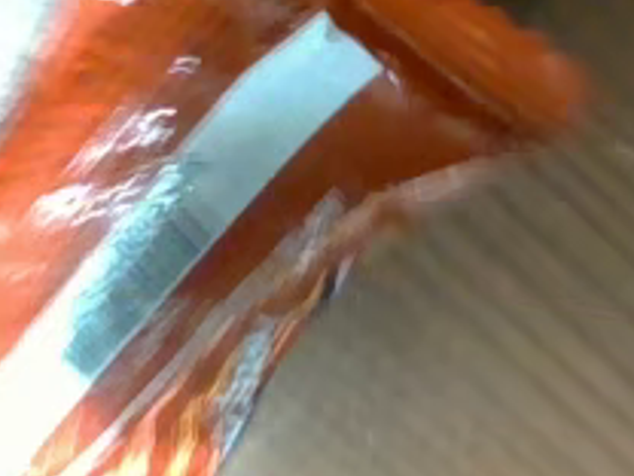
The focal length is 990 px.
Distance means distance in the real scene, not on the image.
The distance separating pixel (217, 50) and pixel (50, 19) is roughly 2.3 centimetres.
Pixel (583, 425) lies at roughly 13.6 centimetres from the camera.
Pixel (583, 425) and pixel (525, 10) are 5.6 centimetres apart.
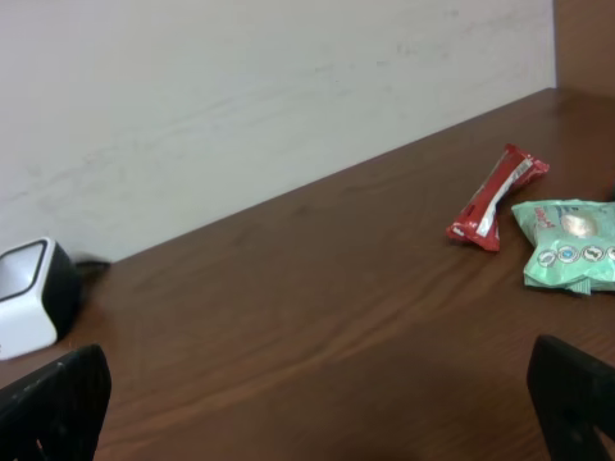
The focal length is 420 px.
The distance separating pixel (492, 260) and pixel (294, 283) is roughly 18.8 centimetres.
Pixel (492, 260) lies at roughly 35.8 centimetres from the camera.
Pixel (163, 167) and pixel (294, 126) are 18.1 centimetres apart.
